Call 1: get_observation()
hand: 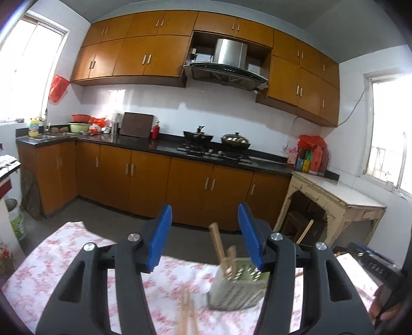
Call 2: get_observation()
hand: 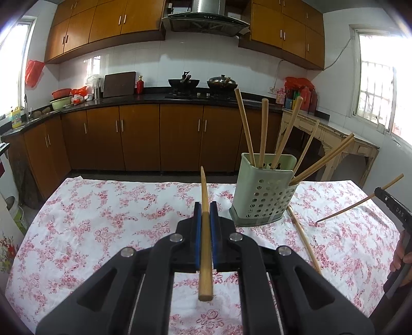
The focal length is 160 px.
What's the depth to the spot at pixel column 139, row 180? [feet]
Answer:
4.8
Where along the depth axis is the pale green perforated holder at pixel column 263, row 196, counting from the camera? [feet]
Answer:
0.9
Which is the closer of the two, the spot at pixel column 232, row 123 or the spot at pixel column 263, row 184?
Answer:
spot at pixel column 263, row 184
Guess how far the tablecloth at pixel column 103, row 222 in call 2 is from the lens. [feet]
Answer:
0.9
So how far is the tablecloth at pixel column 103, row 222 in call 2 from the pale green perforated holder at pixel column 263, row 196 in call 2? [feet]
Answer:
1.1
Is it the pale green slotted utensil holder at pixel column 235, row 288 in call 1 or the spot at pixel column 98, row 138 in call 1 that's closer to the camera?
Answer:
pale green slotted utensil holder at pixel column 235, row 288 in call 1
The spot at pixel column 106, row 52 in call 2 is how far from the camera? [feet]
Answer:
4.2
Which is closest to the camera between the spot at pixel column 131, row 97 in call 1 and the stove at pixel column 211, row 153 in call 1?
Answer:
stove at pixel column 211, row 153 in call 1
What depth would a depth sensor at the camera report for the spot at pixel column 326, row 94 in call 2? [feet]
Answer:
4.7
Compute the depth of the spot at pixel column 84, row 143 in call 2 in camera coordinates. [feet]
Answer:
4.2
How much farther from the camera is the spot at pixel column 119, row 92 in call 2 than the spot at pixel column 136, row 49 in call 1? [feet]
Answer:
0.8
